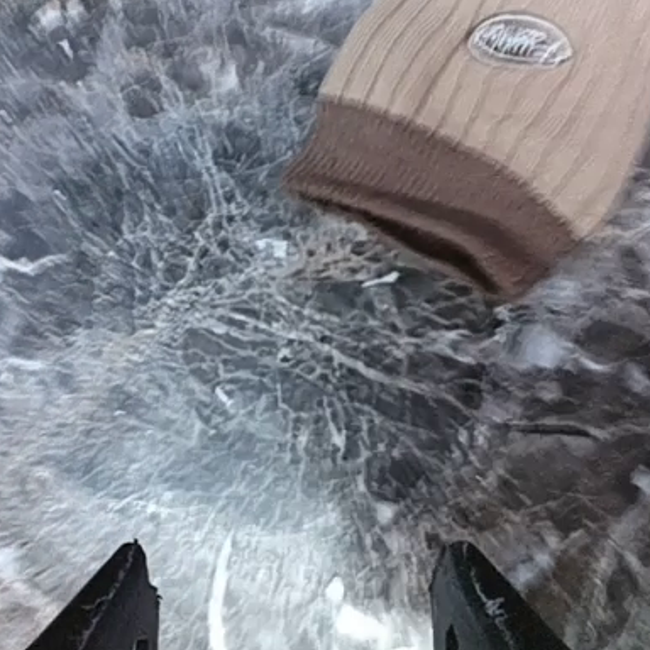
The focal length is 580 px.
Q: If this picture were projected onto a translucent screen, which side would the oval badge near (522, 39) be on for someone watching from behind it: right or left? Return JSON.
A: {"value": "left"}
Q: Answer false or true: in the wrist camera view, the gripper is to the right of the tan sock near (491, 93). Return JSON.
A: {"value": "false"}
